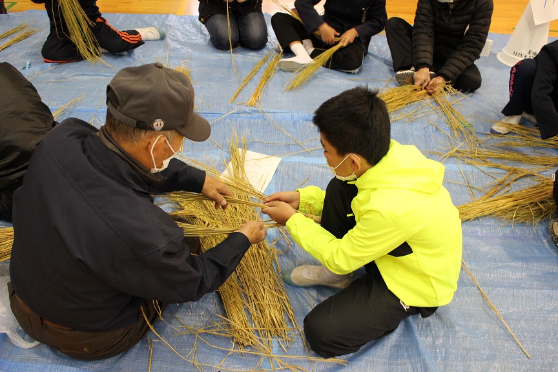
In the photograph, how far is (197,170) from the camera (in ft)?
5.29

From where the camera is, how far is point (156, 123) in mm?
1066

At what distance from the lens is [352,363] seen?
1.50 metres

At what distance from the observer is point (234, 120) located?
253 cm

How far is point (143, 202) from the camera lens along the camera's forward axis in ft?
3.53

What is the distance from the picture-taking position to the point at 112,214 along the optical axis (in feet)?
3.30

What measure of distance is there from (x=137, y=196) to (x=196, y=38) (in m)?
2.65

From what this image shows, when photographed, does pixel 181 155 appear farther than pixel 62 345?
Yes

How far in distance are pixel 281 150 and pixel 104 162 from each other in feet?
4.63

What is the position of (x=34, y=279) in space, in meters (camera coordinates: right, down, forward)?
(-0.70, 0.27, 1.16)

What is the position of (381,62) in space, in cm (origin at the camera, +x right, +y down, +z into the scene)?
(82, -99, 328)

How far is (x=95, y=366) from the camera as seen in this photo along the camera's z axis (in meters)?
1.44

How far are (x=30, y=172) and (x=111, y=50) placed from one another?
2267mm

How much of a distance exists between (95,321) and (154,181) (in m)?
0.48

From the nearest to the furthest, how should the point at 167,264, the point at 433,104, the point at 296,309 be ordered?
the point at 167,264
the point at 296,309
the point at 433,104

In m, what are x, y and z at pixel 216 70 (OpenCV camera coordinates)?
(-0.46, -0.85, 3.00)

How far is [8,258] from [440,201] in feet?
5.69

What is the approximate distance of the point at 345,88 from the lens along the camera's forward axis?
2.90m

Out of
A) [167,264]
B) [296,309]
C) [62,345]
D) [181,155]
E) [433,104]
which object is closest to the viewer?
[167,264]

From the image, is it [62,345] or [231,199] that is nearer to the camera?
[62,345]

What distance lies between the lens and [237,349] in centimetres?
154

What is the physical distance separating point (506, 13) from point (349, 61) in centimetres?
251
